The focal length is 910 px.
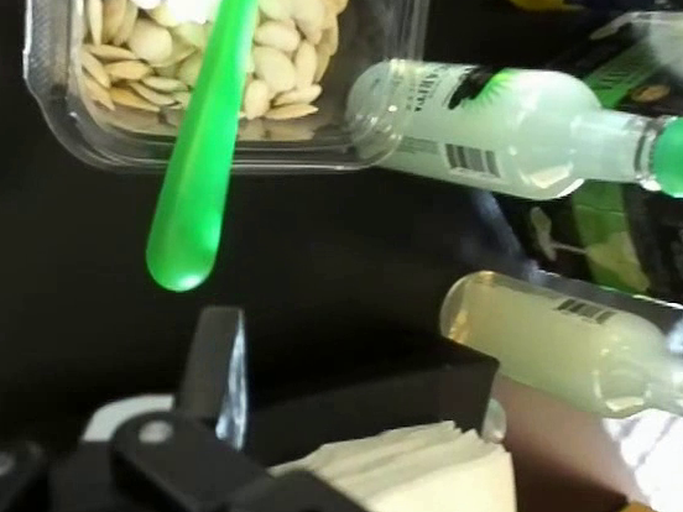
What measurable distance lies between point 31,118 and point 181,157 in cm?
7.5

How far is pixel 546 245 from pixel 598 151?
0.171 meters

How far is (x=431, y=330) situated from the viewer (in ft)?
1.510

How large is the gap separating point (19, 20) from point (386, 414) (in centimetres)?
22.1

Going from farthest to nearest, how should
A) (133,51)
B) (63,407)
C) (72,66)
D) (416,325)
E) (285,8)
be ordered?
(416,325)
(63,407)
(285,8)
(133,51)
(72,66)

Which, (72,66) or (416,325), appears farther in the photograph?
(416,325)

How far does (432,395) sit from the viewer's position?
0.416m

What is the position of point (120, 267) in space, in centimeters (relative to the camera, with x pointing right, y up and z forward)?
(-8.5, -0.4, 34.6)

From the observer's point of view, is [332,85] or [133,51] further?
[332,85]

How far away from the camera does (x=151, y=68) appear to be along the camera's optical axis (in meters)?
0.287

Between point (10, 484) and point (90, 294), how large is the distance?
0.804ft

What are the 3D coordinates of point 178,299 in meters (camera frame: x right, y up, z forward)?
(-0.066, -0.018, 0.365)

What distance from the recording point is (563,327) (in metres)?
0.409

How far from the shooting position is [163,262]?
0.264m

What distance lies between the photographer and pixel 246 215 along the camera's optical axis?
376 mm

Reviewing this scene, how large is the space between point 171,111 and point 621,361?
0.220 metres

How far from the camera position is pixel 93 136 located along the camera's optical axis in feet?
0.855

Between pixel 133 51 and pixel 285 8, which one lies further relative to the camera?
pixel 285 8

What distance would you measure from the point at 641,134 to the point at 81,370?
0.220 metres

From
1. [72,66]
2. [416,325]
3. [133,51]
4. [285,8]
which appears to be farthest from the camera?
[416,325]

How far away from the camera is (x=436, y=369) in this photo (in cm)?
41.6

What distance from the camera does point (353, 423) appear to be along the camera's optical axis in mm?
393

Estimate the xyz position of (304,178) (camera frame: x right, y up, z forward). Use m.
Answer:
(-0.016, 0.034, 0.391)
